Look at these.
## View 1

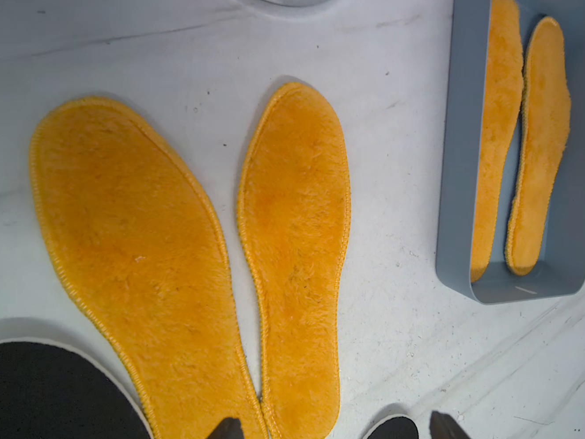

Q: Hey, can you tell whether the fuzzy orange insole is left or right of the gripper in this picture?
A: left
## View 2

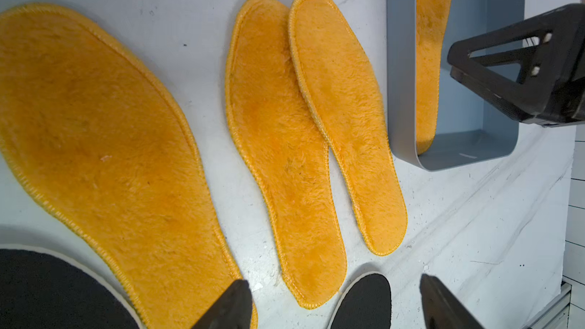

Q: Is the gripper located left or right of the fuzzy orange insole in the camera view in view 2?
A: right
